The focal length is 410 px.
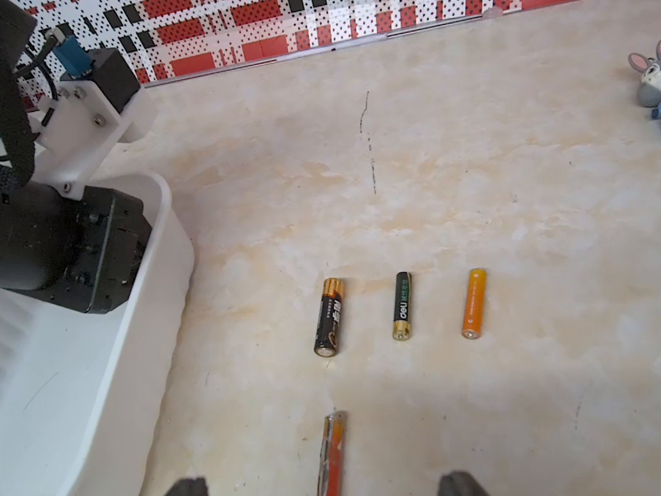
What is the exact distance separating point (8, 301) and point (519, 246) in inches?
14.89

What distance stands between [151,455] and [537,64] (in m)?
0.445

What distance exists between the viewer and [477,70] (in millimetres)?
423

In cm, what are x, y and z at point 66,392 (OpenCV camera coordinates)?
(-18.9, 9.7, 28.2)

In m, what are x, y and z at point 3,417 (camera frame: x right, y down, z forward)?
(-0.234, 0.114, 0.279)

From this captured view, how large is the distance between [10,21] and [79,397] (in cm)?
21.9

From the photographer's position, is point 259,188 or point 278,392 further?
point 259,188

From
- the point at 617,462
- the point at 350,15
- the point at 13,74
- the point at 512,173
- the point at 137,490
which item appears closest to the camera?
the point at 13,74

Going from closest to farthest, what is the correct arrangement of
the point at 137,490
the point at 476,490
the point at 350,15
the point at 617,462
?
the point at 476,490, the point at 617,462, the point at 137,490, the point at 350,15

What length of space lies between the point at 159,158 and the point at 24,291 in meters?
0.257

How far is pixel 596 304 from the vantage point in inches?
9.58

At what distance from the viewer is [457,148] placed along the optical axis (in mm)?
356

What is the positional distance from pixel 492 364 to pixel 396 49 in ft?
1.223

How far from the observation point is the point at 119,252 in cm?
23.5

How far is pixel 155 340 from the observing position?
251mm

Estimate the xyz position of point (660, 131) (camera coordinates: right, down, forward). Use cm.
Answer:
(24.3, -7.9, 31.8)

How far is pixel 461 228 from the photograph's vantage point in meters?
0.302

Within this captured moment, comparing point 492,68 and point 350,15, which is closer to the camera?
point 492,68

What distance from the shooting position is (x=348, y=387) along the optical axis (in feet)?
0.802

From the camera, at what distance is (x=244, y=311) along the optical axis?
0.974 ft

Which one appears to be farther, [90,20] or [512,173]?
[90,20]

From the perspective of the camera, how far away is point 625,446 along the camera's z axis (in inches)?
7.71

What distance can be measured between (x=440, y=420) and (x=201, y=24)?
563 millimetres
